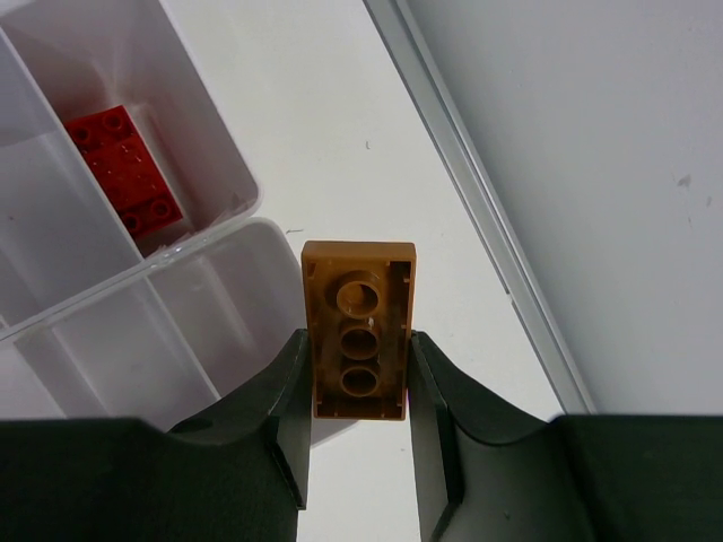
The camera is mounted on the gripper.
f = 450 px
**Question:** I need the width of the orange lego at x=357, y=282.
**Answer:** 1.2 inches

